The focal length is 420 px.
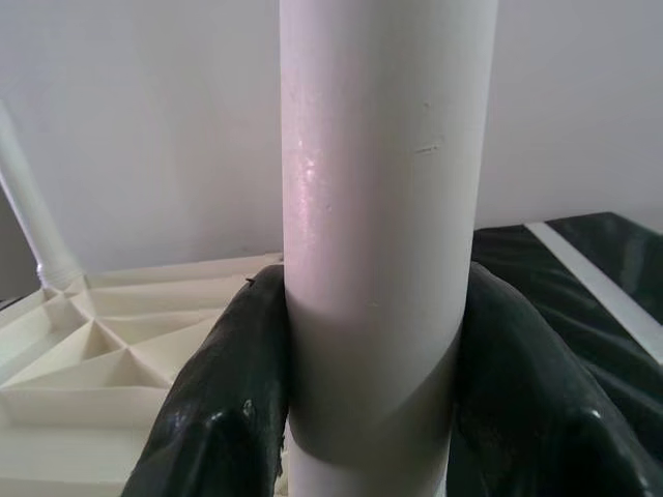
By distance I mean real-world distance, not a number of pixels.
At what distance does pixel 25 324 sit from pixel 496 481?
1.522ft

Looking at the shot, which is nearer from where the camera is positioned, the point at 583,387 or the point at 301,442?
the point at 583,387

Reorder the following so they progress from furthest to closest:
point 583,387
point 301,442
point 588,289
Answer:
point 588,289 → point 301,442 → point 583,387

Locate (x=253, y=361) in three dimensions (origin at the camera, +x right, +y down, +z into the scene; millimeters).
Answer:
(-12, 18, 62)

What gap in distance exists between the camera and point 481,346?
0.07 metres

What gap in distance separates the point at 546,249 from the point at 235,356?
0.45 m

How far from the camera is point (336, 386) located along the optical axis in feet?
0.23

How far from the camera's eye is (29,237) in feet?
1.57

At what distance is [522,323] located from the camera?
0.211 feet

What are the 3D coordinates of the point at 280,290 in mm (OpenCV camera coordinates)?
(-10, 9, 78)

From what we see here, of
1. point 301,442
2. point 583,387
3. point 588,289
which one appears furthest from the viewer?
point 588,289

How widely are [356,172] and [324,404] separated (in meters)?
0.04

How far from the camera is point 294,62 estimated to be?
65 mm

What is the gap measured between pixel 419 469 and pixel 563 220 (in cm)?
51.0

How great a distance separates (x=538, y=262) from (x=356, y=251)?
0.41 meters

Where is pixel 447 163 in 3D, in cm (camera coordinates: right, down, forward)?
(1.7, -1.2, 6.3)

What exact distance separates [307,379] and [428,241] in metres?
0.03

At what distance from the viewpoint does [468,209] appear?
0.07 metres

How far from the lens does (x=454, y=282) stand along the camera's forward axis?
69 millimetres

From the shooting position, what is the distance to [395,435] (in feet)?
0.23

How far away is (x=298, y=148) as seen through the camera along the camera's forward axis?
0.07 m

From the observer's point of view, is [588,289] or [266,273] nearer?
[266,273]
